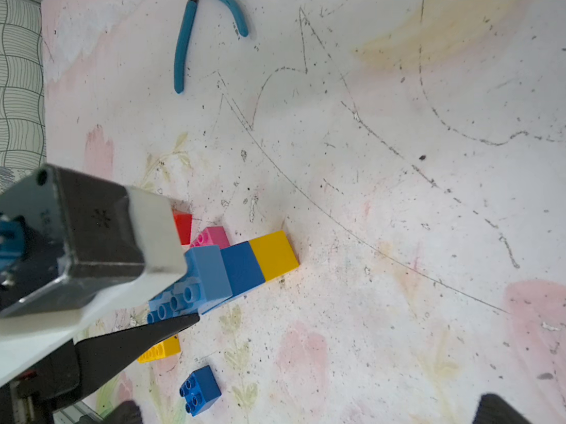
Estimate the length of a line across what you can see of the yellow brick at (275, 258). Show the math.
Physical span ≈ 3.1 cm
Edge pixels: (266, 235), (282, 274)
Span in the image = √((282 - 266)² + (274 - 235)²) = 42 px
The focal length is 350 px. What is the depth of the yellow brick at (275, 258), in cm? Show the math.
Depth = focal length × physical span / span in the image = 350 × 3.1 / 42 = 25.8 cm
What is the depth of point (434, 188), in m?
0.213
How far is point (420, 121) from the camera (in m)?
0.218
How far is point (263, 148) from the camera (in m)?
0.307
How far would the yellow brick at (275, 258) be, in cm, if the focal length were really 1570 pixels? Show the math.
Depth = focal length × physical span / span in the image = 1570 × 3.1 / 42 = 115.9 cm
